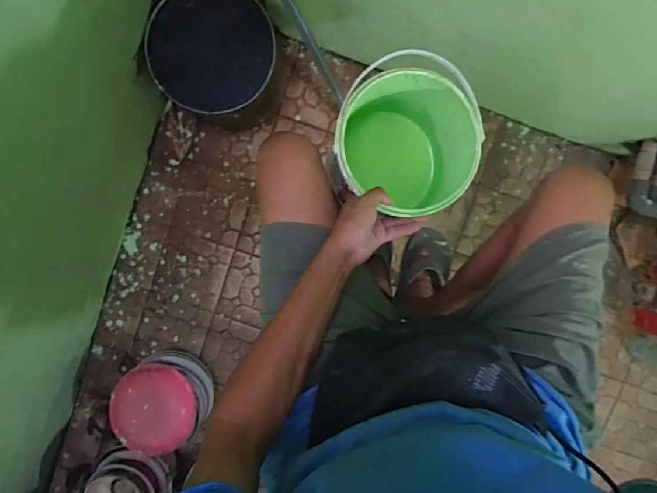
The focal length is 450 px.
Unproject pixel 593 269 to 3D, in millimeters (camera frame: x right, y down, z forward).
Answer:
(322, 28, 545)

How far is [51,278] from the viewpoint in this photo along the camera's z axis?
101.4 centimetres

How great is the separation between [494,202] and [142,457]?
1.200 metres

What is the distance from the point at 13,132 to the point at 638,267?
60.21 inches

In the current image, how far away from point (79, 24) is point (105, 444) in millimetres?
1222

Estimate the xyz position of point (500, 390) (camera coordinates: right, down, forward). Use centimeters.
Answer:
(16.6, 13.9, 43.3)

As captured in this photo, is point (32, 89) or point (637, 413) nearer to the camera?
point (32, 89)

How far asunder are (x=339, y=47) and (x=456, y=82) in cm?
72.6

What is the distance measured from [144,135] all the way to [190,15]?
0.335 metres

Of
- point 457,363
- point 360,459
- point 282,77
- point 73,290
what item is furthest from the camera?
point 282,77

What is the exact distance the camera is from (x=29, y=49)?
71.9 cm

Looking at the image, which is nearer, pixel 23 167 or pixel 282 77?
pixel 23 167

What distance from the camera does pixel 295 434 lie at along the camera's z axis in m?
0.483

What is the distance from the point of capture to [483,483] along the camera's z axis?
0.317 metres

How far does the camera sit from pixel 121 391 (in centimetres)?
118.2

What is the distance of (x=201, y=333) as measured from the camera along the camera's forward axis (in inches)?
53.39

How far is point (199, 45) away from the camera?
108.7 centimetres

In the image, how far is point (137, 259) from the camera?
135.1 centimetres

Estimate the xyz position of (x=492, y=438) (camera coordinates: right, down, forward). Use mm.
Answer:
(132, 156, 363)

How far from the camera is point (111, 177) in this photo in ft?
3.621

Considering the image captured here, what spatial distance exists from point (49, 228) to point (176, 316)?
0.485 metres

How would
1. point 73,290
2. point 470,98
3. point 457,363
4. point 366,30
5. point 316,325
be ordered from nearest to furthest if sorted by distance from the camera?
1. point 457,363
2. point 316,325
3. point 470,98
4. point 366,30
5. point 73,290

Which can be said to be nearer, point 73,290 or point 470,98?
point 470,98
